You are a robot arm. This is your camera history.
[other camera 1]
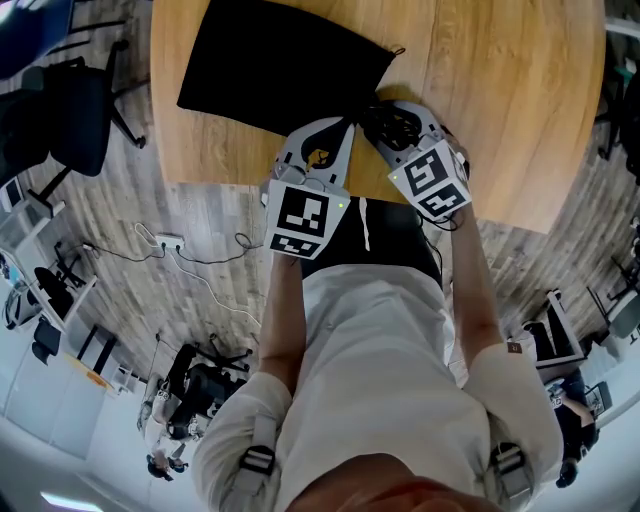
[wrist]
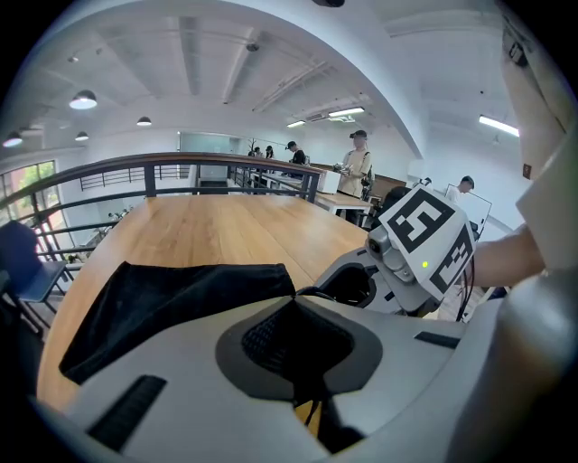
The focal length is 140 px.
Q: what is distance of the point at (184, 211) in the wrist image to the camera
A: Roughly 0.468 metres from the viewpoint.
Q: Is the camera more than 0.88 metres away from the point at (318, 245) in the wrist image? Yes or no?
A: No
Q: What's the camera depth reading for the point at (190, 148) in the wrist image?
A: Its depth is about 4.566 metres.
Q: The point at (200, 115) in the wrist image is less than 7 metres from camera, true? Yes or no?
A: Yes
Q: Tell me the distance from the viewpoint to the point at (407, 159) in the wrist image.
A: Approximately 2.828 metres.
